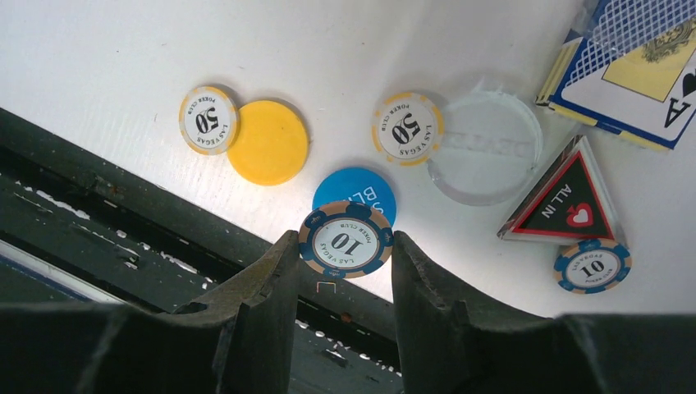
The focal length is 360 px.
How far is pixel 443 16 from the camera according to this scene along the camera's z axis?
187 mm

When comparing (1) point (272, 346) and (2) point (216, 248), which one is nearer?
(1) point (272, 346)

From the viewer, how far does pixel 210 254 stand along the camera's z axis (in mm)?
244

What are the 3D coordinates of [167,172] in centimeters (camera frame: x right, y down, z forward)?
(-11.7, -1.5, 22.3)

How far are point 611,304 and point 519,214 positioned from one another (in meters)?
0.085

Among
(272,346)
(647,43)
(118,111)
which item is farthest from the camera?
(118,111)

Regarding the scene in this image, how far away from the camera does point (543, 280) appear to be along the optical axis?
21.4cm

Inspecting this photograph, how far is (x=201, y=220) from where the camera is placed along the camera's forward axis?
0.777 feet

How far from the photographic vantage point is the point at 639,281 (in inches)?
8.18

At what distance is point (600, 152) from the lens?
19.4 centimetres

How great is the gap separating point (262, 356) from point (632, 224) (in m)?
0.222

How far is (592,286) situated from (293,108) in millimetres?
205

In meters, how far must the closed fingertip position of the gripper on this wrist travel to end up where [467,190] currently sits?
0.089

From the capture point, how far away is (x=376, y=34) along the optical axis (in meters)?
0.193

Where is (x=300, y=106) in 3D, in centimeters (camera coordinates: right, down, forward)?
(-2.9, -5.3, 20.5)

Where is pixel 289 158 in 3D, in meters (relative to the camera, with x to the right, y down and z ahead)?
(-0.036, -0.022, 0.208)

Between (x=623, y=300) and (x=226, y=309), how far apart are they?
240mm

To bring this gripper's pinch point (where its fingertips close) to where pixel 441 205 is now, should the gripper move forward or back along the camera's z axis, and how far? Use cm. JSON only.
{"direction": "forward", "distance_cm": 6.1}

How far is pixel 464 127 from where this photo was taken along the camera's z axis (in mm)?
195

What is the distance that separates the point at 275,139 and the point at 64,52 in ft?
0.462

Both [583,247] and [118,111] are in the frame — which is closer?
[583,247]

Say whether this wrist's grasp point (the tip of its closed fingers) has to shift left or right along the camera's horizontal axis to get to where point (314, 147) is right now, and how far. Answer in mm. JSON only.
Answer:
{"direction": "left", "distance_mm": 20}

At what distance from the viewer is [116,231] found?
9.24 inches

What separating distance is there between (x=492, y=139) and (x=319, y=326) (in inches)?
6.36

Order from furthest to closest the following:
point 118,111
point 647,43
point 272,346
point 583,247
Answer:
1. point 118,111
2. point 583,247
3. point 647,43
4. point 272,346

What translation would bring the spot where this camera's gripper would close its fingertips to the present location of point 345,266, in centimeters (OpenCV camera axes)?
(-0.1, 1.3, 0.4)

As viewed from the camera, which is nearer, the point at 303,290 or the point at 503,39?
the point at 503,39
